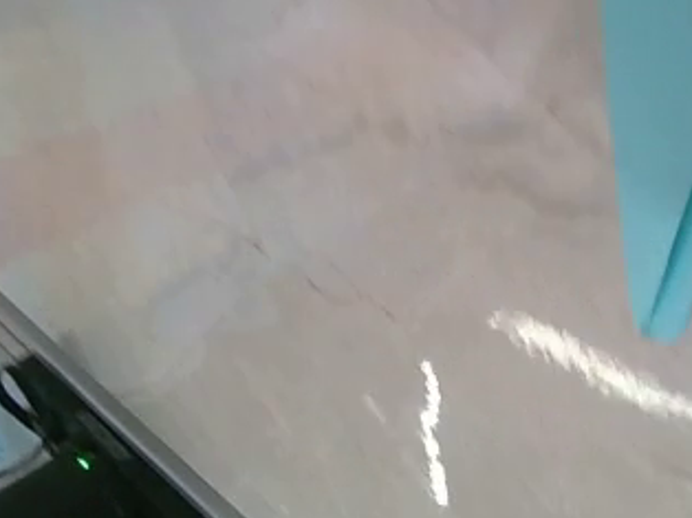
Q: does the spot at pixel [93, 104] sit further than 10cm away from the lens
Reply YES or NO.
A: YES
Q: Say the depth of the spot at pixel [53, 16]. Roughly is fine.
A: roughly 26cm
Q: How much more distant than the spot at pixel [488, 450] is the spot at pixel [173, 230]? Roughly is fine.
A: roughly 8cm
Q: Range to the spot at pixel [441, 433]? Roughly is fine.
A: roughly 20cm
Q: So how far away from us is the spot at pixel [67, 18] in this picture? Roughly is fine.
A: roughly 26cm
